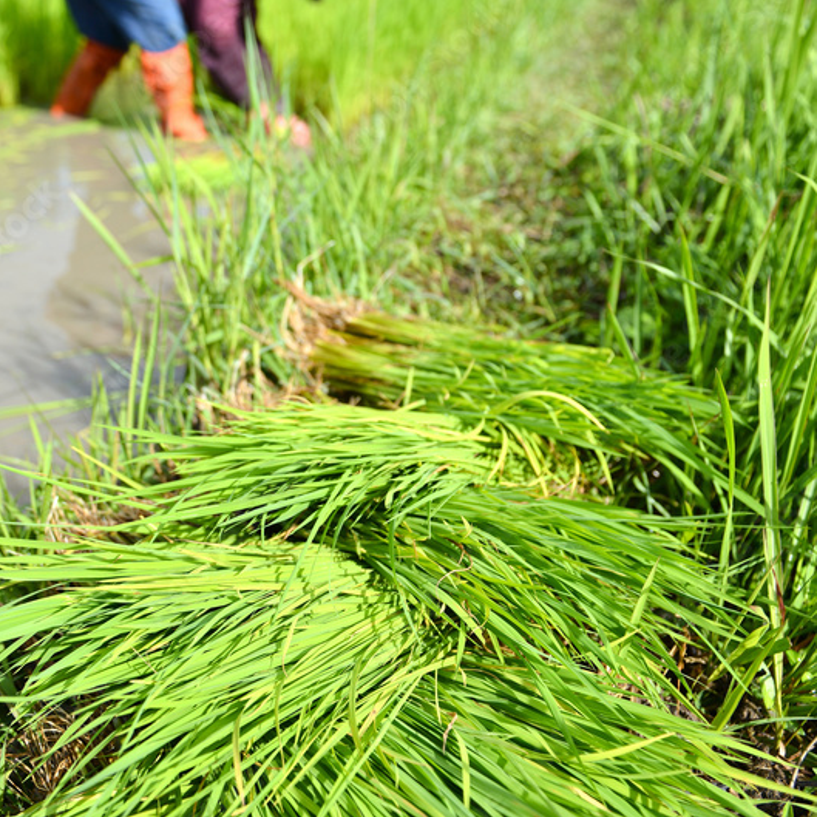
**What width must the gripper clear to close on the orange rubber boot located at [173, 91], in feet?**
about 0.3 feet

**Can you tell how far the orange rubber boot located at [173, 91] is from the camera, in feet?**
about 8.2 feet

